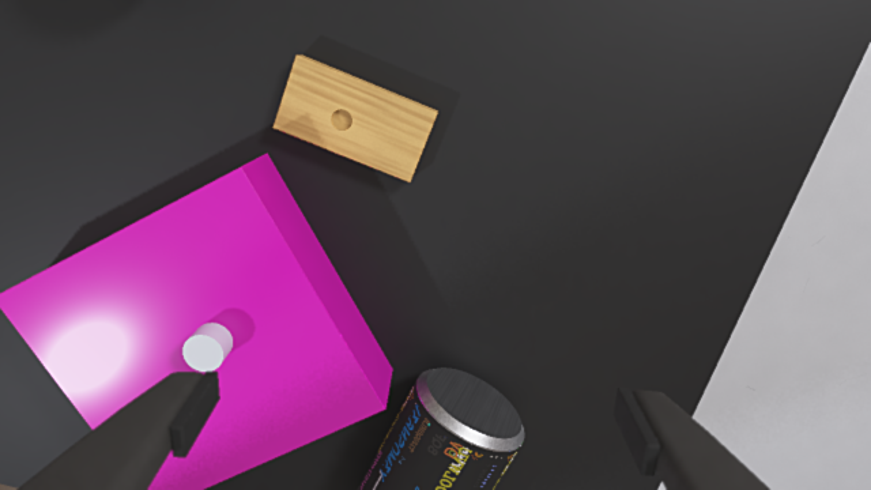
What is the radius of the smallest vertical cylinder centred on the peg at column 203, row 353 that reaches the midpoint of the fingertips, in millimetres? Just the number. 134
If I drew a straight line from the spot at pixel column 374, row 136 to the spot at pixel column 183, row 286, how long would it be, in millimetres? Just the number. 122
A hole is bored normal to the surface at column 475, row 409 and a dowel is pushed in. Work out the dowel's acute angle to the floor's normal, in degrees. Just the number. 90
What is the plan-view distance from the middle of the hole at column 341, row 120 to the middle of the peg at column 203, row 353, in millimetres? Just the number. 127
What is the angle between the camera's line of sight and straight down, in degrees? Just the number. 17
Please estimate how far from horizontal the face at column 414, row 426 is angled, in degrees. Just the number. 56
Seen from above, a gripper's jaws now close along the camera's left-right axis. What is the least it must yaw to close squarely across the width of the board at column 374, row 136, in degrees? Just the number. 71
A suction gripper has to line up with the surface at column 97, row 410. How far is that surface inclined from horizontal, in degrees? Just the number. 0
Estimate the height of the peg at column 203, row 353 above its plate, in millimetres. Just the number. 14
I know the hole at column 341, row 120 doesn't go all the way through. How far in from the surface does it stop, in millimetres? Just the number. 4
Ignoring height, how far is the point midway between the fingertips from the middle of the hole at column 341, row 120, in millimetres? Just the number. 60
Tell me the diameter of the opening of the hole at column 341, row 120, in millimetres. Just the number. 11
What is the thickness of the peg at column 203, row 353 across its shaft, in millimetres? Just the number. 20
